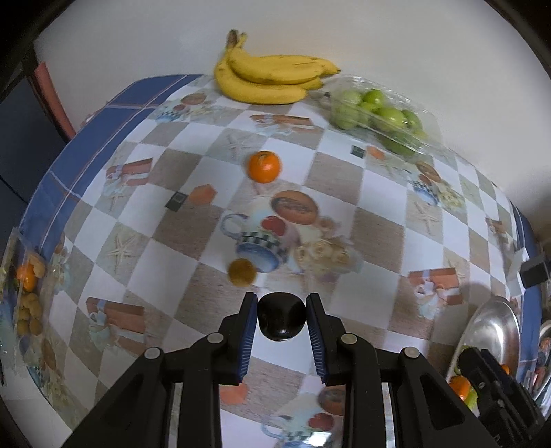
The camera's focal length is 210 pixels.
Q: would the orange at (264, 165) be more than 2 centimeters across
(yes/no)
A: yes
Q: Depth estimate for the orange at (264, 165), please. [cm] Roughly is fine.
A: Close to 21 centimeters.
